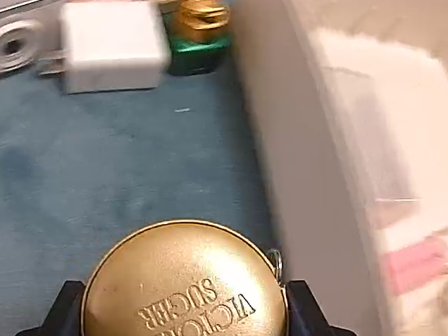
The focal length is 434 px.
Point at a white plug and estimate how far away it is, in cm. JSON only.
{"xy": [113, 46], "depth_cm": 24.0}
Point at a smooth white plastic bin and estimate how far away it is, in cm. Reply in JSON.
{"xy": [412, 131], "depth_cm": 30.9}
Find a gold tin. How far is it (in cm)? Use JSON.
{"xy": [184, 321], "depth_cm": 9.9}
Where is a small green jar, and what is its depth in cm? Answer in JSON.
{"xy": [197, 35], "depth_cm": 25.9}
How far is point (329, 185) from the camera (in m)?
0.178
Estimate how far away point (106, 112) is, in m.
0.251
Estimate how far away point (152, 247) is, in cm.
10.6
